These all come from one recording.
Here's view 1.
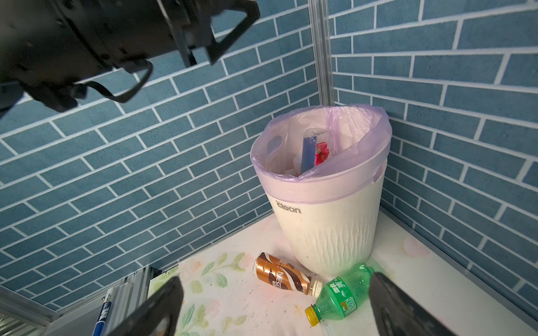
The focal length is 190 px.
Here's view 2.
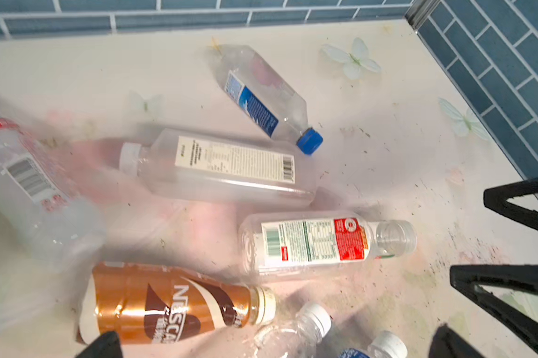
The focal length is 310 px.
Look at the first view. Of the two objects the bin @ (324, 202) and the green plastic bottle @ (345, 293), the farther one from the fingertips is the green plastic bottle.
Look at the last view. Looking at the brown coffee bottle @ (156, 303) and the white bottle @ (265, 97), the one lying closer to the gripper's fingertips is the brown coffee bottle.
